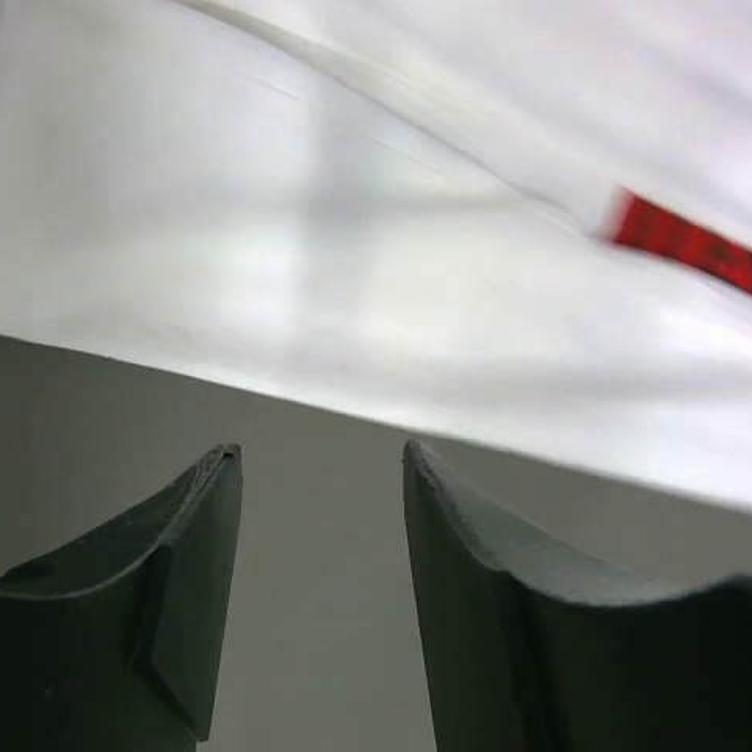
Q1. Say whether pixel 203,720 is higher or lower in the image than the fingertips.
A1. lower

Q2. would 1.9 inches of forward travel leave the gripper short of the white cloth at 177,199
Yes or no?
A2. yes

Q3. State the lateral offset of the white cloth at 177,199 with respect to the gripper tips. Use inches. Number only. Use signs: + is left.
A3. +1.9

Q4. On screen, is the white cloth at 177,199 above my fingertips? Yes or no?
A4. yes

